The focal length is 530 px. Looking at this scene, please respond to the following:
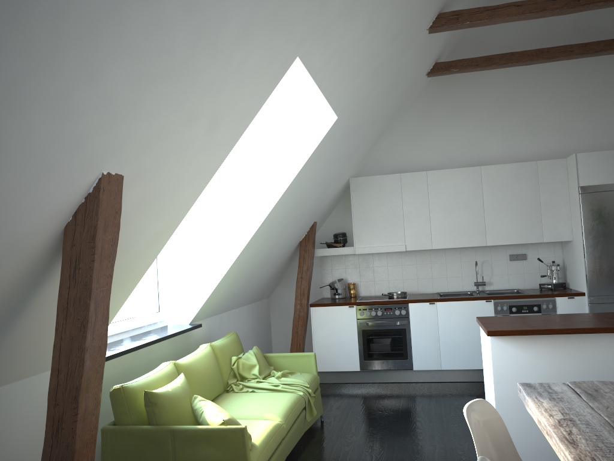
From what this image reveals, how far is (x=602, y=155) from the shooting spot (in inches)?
216

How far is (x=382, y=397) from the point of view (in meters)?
5.37

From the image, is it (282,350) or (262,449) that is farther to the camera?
(282,350)

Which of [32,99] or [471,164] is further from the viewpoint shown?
[471,164]

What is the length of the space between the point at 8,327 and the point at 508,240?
5.10m

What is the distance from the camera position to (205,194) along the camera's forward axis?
4.57 meters

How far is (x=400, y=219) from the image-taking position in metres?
6.20

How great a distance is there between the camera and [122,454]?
9.54ft

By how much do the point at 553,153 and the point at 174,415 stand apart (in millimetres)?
5314

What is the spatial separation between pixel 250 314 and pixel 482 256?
287 centimetres

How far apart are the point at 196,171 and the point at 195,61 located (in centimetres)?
76

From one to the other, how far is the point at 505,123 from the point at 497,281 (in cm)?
191

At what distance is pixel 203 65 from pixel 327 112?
6.70 feet

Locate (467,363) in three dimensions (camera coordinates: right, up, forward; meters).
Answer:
(1.73, -1.43, 5.72)

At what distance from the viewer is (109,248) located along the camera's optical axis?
86.6 inches

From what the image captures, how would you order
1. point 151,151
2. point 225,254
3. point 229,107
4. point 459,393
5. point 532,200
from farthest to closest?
1. point 532,200
2. point 459,393
3. point 225,254
4. point 229,107
5. point 151,151

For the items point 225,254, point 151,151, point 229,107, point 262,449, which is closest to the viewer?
point 151,151

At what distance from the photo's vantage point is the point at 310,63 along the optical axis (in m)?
3.17

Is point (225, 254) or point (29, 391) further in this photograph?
point (225, 254)

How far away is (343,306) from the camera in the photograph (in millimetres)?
6023

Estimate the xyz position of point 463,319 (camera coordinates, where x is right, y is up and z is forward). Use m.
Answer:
(1.69, -0.96, 5.74)

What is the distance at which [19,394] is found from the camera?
2.64 metres

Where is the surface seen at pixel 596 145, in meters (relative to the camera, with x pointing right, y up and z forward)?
(3.38, 0.99, 6.20)
